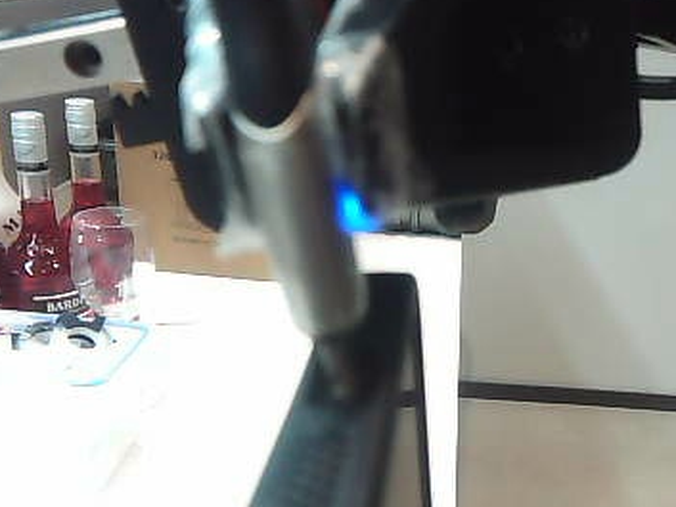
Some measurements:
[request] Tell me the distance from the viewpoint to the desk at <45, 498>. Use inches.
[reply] roughly 31 in
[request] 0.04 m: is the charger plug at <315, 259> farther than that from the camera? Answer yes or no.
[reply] yes
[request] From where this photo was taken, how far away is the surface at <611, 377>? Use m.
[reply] roughly 2.42 m
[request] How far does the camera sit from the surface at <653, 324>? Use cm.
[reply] roughly 235 cm
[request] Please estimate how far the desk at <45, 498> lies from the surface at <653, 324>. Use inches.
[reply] roughly 76 in
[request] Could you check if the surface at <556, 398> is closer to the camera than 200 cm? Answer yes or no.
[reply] no
